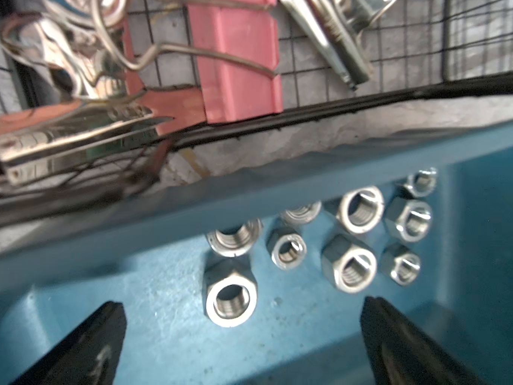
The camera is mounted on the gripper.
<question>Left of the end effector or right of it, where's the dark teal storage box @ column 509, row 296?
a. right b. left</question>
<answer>a</answer>
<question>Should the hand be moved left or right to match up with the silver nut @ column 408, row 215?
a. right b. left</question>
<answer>a</answer>
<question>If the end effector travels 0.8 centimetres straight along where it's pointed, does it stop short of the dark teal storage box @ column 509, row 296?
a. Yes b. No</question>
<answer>a</answer>
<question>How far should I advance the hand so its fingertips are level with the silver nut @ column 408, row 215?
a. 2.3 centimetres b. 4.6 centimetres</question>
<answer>b</answer>
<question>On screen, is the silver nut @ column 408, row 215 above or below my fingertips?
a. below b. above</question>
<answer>b</answer>
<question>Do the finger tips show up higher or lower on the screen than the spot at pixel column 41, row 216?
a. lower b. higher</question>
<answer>a</answer>
